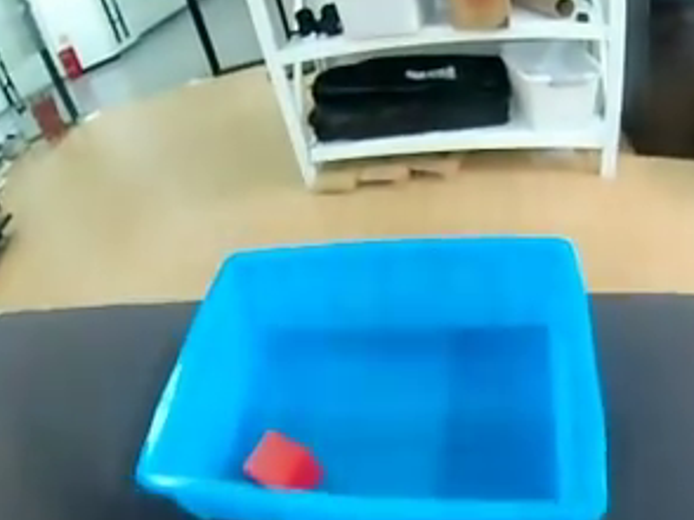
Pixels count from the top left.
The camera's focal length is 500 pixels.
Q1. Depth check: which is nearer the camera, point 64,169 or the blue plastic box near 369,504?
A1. blue plastic box near 369,504

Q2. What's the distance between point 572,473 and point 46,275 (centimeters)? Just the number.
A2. 242

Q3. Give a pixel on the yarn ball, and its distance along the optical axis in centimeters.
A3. Not in view

